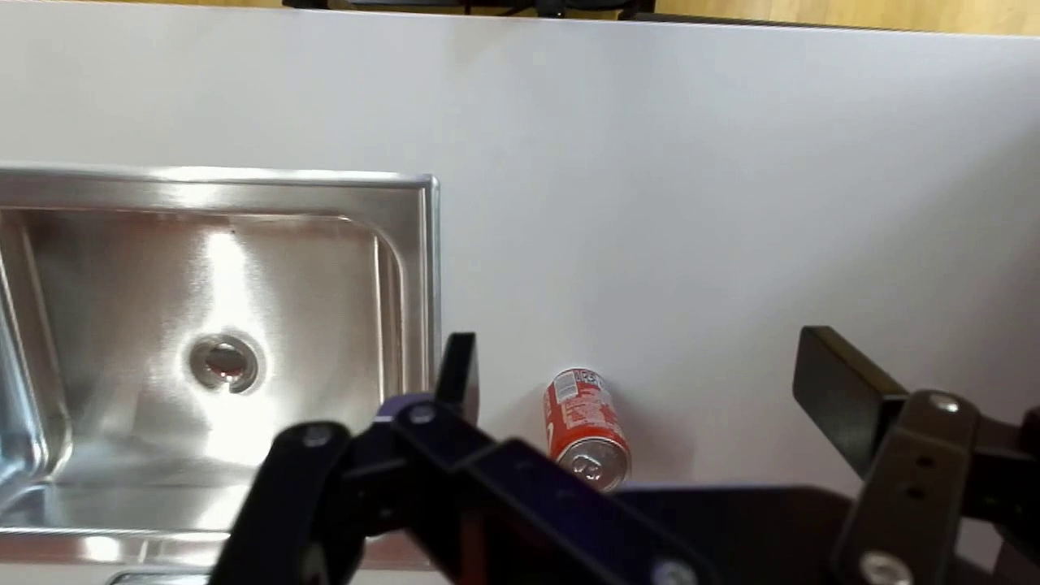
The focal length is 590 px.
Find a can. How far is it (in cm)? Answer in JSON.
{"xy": [581, 410], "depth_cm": 43.9}
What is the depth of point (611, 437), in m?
0.408
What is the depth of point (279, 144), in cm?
44.2
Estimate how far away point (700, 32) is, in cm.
42.0
